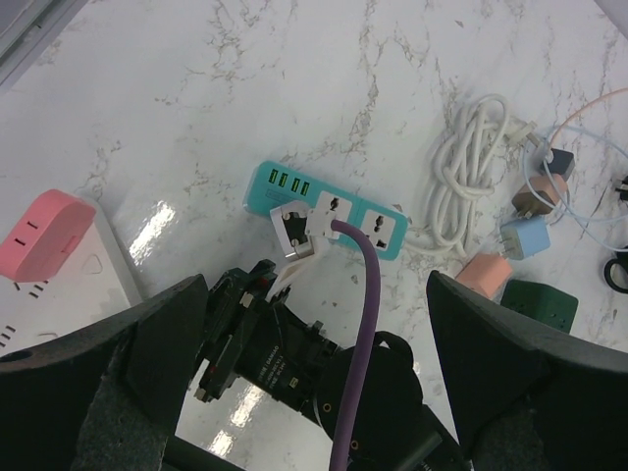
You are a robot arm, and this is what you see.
Passing an item from the spot of the plug to the spot of the white adapter, which image direction does it move: left or right? right
Quick one: tapping the plug to move it nearer the white adapter. right or left side, as seen in the image? left
